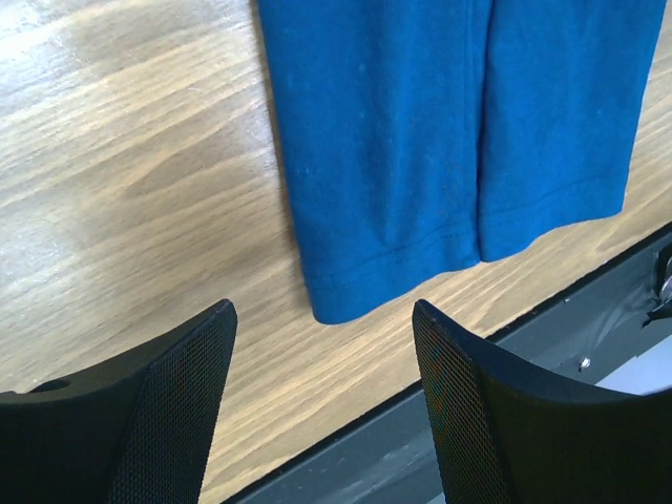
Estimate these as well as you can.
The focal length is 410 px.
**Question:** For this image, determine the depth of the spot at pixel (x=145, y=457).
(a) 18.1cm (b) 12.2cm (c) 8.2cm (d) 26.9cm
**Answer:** c

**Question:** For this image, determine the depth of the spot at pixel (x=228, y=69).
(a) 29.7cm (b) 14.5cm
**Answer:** b

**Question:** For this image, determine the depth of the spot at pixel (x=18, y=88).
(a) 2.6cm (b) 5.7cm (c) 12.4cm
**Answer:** c

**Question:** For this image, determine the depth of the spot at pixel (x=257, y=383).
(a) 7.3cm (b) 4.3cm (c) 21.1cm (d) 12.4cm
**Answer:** c

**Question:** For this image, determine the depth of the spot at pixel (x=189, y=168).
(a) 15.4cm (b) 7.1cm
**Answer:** a

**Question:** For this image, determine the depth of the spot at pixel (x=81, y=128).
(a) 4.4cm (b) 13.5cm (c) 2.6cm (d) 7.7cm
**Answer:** b

